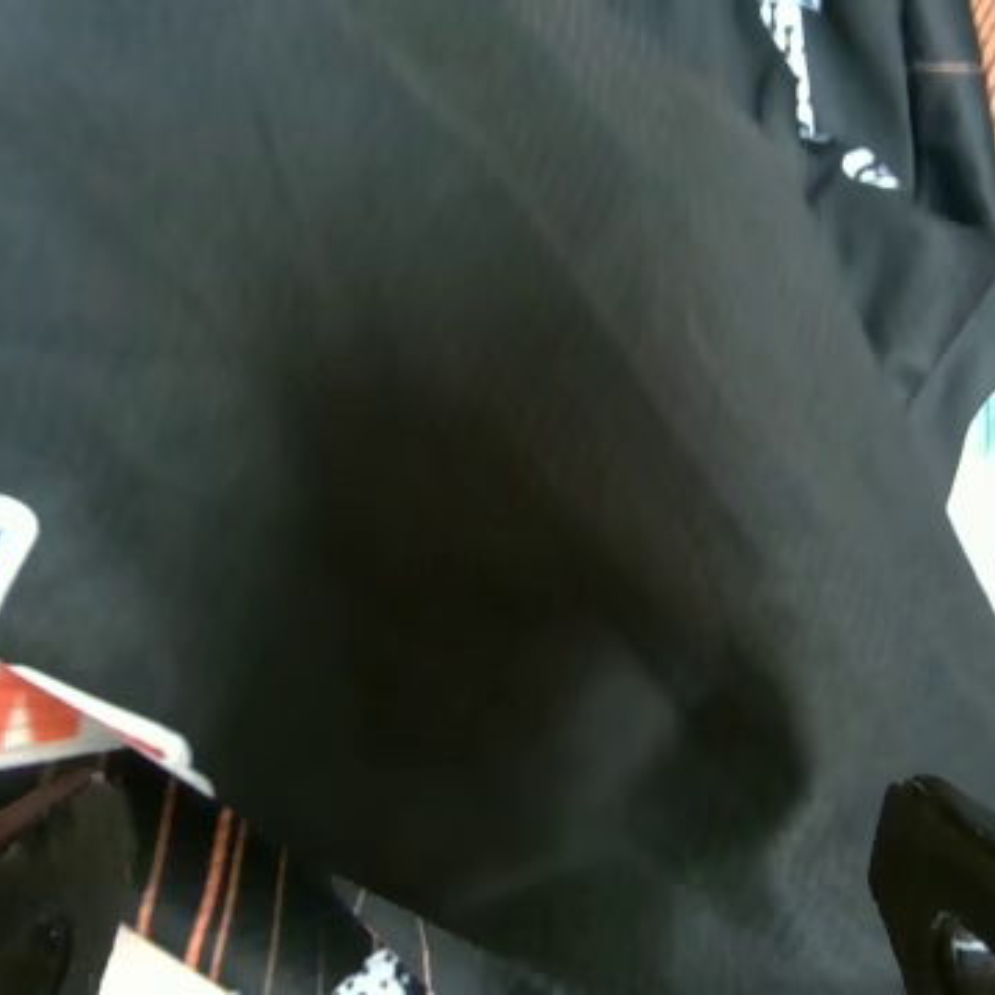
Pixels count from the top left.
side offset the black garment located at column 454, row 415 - 5 mm left
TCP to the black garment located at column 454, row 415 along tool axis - 27 mm
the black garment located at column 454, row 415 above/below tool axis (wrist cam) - 36 mm up
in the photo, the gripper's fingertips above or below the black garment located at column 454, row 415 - below
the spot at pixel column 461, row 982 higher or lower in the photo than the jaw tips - lower
